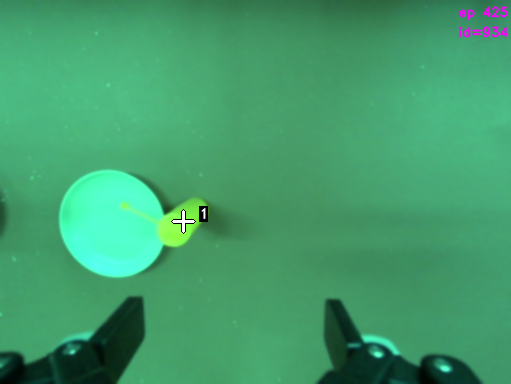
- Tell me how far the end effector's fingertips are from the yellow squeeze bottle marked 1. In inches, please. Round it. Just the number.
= 11
